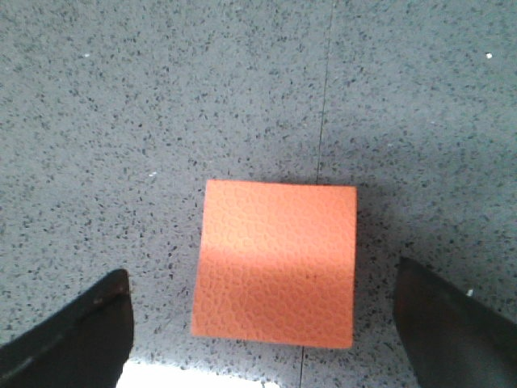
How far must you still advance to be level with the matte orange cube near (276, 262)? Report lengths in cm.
3.5 centimeters
